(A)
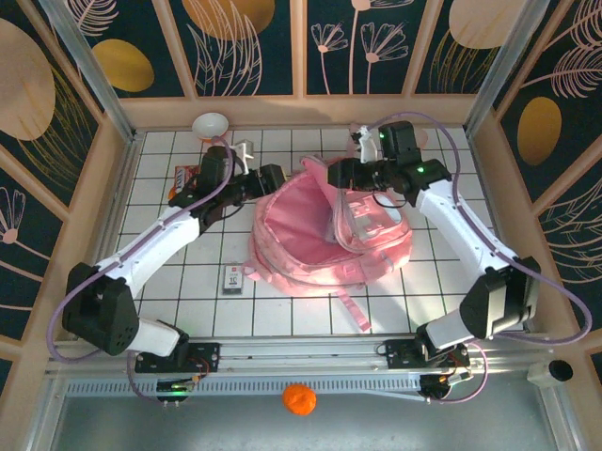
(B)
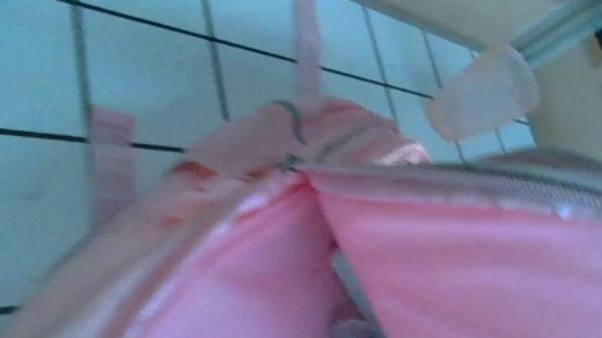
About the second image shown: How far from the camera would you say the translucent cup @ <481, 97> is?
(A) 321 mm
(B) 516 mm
B
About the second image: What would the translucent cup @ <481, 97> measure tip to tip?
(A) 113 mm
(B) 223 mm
A
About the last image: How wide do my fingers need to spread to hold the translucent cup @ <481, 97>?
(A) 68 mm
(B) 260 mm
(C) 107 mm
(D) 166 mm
A
